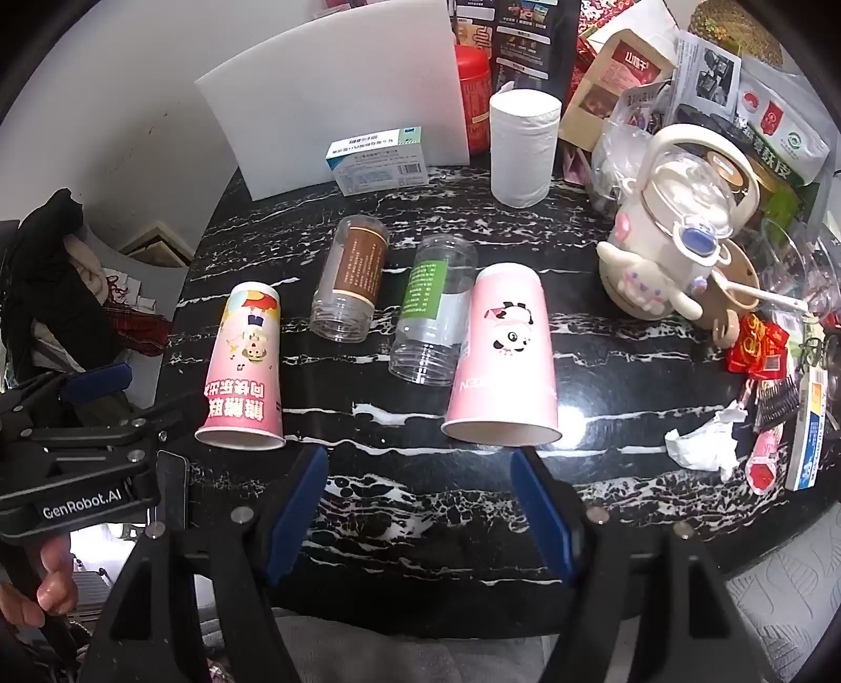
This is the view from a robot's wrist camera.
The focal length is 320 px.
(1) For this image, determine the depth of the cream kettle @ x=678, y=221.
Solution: approximately 15.0cm
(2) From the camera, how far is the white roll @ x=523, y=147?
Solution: approximately 25.7cm
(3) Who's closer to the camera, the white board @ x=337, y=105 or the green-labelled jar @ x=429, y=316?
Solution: the green-labelled jar
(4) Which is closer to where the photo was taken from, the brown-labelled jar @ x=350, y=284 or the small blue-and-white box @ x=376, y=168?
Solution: the brown-labelled jar
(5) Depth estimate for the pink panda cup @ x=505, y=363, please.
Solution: approximately 20.7cm
